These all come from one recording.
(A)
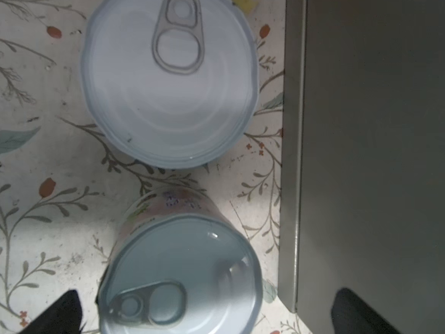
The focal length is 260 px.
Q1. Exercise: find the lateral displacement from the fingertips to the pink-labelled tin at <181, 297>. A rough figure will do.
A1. 1 cm left

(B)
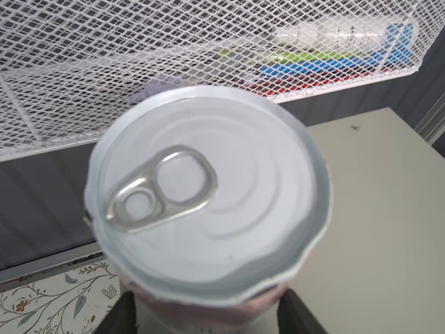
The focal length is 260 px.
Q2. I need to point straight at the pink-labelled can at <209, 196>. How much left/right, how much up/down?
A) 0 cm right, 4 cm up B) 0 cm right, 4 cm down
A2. A)

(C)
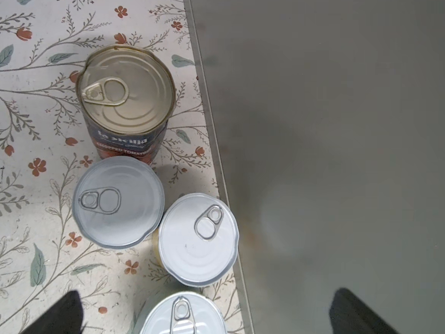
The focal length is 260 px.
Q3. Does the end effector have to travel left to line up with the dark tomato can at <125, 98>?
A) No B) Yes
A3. B)

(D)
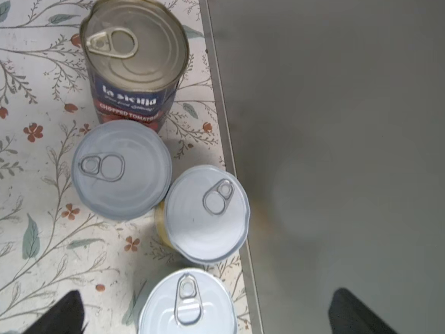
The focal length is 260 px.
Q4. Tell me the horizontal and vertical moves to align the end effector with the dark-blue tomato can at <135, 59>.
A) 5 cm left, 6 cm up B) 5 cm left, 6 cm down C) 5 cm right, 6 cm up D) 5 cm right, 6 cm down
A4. A)

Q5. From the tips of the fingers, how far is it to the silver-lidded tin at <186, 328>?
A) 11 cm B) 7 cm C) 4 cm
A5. A)

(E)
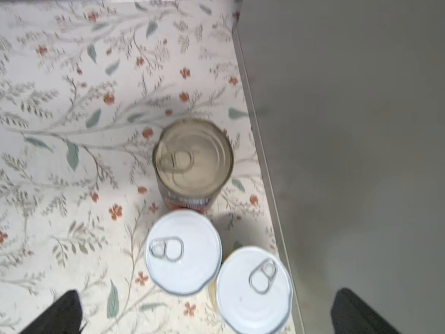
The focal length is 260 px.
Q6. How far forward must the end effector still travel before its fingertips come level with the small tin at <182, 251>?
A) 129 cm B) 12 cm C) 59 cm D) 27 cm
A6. B)

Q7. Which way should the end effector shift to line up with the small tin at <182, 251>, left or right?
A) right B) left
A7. B)

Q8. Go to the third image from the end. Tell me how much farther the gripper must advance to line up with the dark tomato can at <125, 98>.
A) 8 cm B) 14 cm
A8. B)

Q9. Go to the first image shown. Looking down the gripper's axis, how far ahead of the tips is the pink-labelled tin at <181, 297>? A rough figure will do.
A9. 1 cm

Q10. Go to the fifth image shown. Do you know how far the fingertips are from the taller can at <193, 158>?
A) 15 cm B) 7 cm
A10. A)

